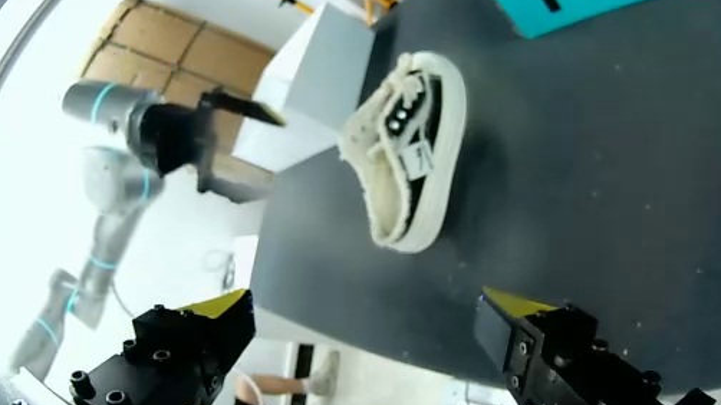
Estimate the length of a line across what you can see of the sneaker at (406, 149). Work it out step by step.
Physical size ≈ 14.0 cm
Endpoints: (341, 135), (457, 161)
Size in pixels = √((457 - 341)² + (161 - 135)²) = 119 px
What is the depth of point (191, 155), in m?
0.331
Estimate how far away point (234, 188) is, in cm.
36.2
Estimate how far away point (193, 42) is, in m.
1.415
